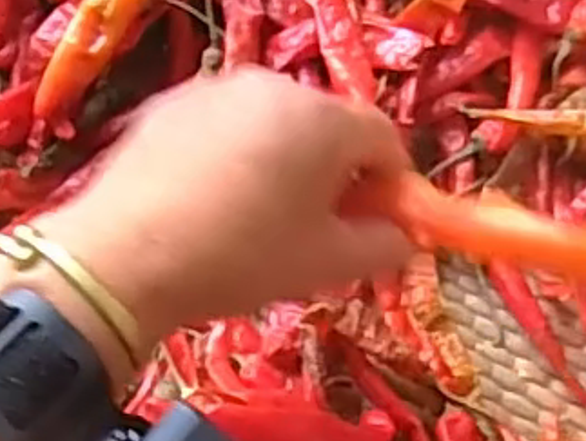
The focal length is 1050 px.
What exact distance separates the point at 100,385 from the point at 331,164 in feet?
0.321

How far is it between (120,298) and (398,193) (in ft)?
0.388

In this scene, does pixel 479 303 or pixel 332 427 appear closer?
pixel 332 427

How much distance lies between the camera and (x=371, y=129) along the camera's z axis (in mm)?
340

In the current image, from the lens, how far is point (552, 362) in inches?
17.35

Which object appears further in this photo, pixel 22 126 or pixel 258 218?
pixel 22 126

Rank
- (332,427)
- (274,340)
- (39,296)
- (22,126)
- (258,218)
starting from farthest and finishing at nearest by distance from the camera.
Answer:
(22,126)
(274,340)
(332,427)
(258,218)
(39,296)

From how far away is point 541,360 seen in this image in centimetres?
44.3

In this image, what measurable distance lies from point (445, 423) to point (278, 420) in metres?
0.071

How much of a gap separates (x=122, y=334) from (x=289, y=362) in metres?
0.146

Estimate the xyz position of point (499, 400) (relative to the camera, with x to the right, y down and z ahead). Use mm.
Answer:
(81, 71, 433)

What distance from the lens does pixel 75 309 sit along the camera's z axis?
278 mm

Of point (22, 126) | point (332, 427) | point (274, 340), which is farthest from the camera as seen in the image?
point (22, 126)

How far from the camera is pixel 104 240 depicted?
290 millimetres

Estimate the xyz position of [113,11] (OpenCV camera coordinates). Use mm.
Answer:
(-77, -90, 444)

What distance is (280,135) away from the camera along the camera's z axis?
1.024ft

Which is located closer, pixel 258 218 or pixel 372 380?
pixel 258 218

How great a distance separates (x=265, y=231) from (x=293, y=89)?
4.7 cm

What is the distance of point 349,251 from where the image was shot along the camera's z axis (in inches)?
13.31

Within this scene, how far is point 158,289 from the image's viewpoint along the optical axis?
0.290 metres

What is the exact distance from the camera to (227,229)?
0.303 meters

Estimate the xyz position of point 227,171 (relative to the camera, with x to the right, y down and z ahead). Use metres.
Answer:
(-0.019, -0.014, 0.304)
